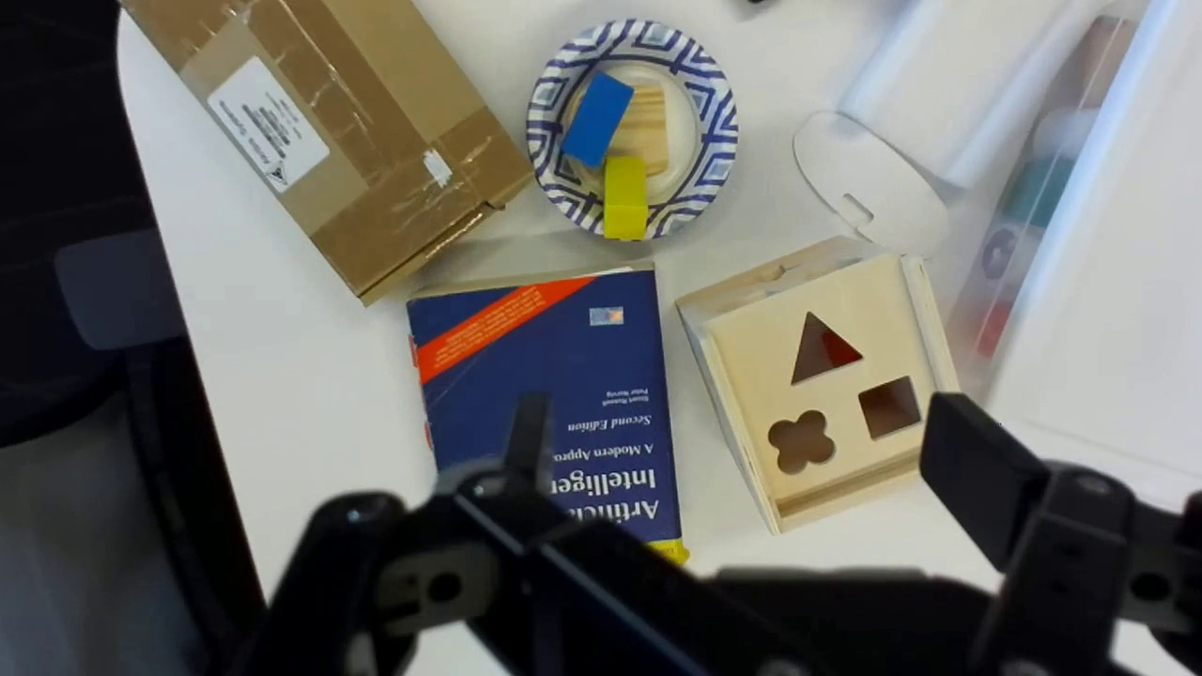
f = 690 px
1. If the thick blue book and the lid traded places in a tray, with the thick blue book moving to where the lid is, which way in the image would the thick blue book move, left or right?
right
2. From the camera's angle, does the thick blue book head right if it's pushed at the lid?
yes
